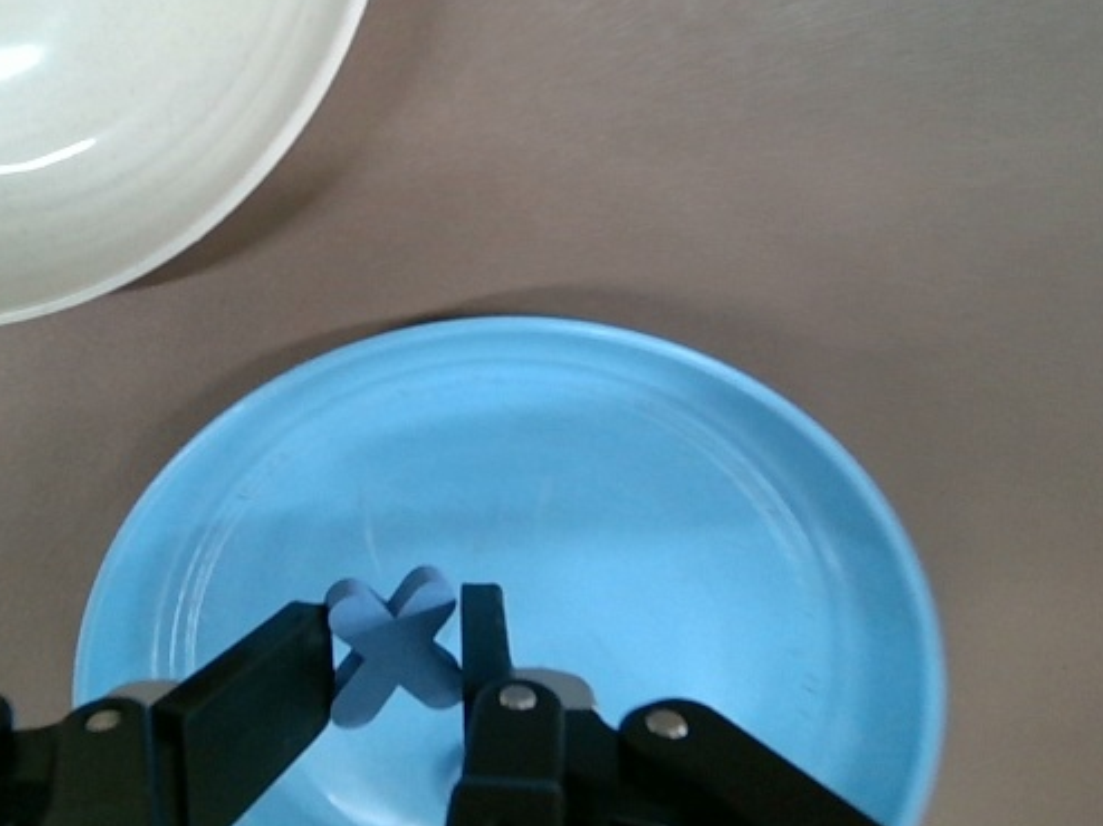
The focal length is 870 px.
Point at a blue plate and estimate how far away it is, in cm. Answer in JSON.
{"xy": [684, 541], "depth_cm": 21.0}
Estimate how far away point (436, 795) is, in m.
0.225
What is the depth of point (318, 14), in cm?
17.0
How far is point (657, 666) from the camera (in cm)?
21.7
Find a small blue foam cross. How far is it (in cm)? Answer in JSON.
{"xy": [389, 635], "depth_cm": 15.0}
